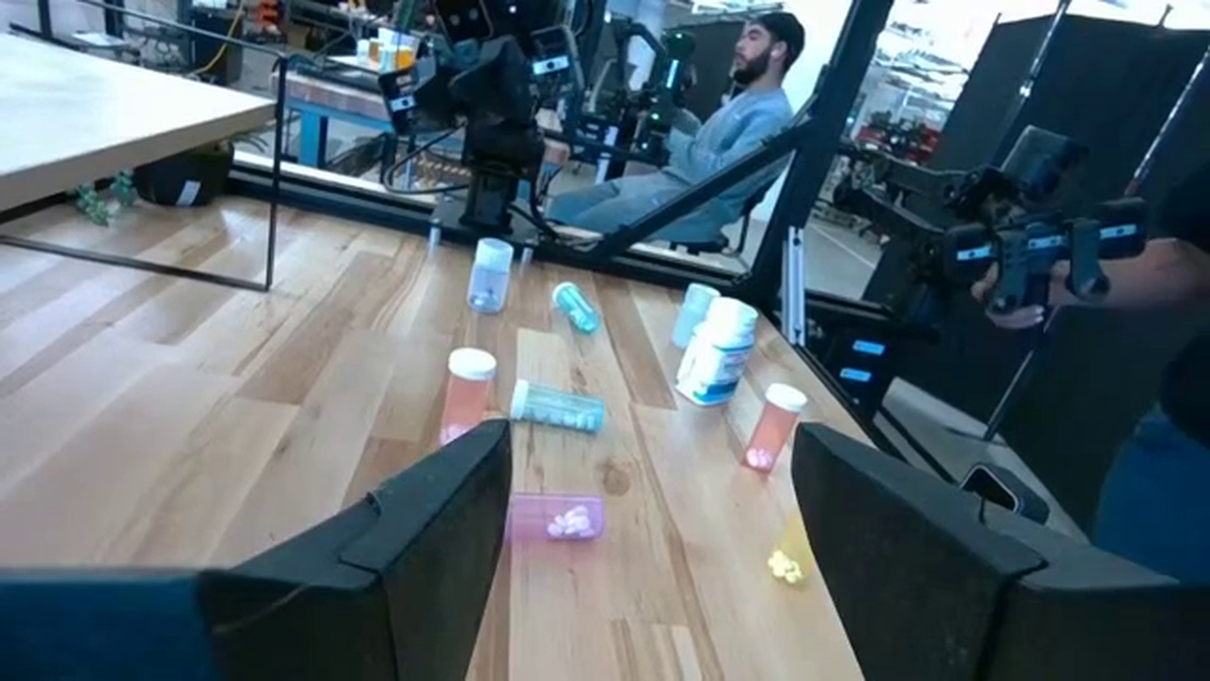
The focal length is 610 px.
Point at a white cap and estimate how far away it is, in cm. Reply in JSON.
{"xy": [473, 362], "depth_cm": 35.2}
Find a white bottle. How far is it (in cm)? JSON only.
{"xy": [721, 347], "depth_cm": 49.4}
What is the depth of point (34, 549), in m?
0.25
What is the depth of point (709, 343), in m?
0.50
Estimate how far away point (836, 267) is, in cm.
358.1
